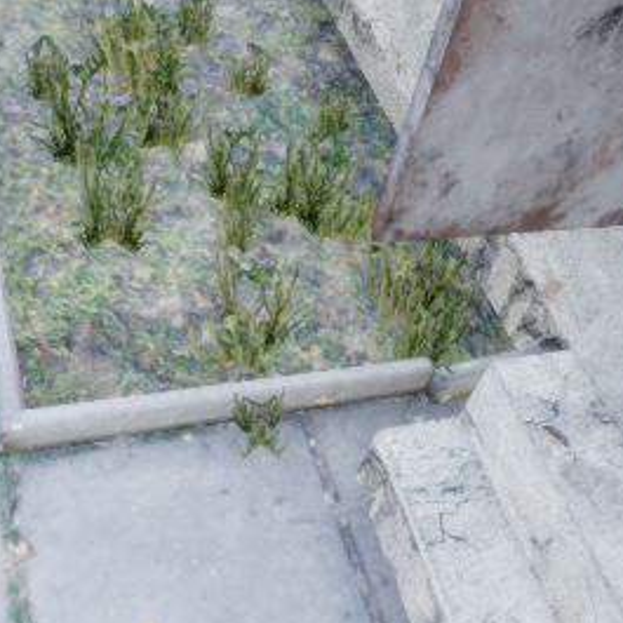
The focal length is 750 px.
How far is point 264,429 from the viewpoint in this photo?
8.12ft

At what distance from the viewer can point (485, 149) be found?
1459 mm

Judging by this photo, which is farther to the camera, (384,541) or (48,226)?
(48,226)

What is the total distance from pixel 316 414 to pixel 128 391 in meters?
0.66

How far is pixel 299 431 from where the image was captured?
105 inches

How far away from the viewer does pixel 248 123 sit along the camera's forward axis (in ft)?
12.5

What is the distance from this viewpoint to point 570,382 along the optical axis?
2241mm

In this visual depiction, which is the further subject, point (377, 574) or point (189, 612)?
point (377, 574)

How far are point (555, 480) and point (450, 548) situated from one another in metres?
0.38

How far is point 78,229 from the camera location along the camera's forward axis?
3.11 m

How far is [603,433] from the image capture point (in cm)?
213

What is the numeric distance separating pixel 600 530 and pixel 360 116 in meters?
2.69

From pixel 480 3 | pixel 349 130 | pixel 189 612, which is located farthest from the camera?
pixel 349 130

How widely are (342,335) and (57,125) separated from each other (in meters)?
1.41

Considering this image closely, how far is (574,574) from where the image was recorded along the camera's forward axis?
1932mm

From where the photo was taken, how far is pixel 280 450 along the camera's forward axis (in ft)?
8.22

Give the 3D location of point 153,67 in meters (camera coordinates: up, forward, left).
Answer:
(1.10, 3.71, 0.71)

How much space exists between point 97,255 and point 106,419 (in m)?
0.86

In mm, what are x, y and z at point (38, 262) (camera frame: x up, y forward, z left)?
(163, 2959, 1018)

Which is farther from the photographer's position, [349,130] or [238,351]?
[349,130]

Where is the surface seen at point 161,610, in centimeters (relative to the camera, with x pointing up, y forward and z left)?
(-89, 215, 44)

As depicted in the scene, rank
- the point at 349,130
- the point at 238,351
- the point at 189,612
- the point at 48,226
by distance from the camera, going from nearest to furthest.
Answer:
the point at 189,612, the point at 238,351, the point at 48,226, the point at 349,130

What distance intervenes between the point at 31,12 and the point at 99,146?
128 cm
